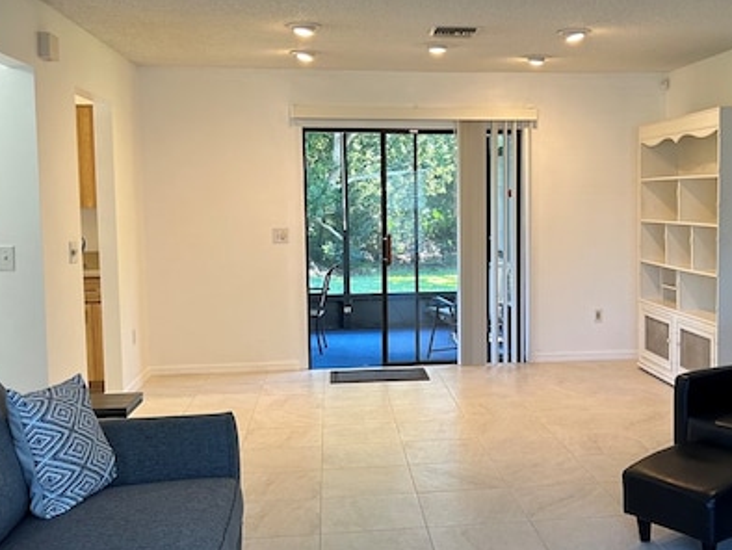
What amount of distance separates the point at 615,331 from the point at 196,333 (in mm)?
3466

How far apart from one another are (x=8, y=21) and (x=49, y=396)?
2.00 metres

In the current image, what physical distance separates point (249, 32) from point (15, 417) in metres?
3.06

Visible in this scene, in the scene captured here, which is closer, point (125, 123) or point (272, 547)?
point (272, 547)

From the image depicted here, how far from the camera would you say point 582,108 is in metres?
6.32

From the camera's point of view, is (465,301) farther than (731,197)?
Yes

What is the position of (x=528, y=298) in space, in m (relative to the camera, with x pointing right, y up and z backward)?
(1.35, -0.19, -6.45)

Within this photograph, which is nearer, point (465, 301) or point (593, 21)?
point (593, 21)

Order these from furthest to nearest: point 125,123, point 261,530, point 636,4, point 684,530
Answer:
point 125,123 > point 636,4 > point 261,530 > point 684,530

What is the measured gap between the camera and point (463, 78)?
629 cm

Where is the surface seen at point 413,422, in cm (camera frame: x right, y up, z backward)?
(30, -91, -489)

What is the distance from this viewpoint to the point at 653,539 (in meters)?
3.09

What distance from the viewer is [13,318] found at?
4.14m

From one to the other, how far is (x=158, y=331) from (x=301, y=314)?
1119mm

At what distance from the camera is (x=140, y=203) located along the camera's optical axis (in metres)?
6.21

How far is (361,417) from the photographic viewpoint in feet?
16.6

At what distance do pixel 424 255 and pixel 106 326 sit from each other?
252 cm

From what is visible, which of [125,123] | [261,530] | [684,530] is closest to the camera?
[684,530]

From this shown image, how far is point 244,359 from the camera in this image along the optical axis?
6525 millimetres

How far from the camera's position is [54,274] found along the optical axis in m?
4.26

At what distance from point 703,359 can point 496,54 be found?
254 cm

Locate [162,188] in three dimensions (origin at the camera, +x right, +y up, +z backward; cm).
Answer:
(-156, 67, -633)

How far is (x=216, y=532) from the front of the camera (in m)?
2.26
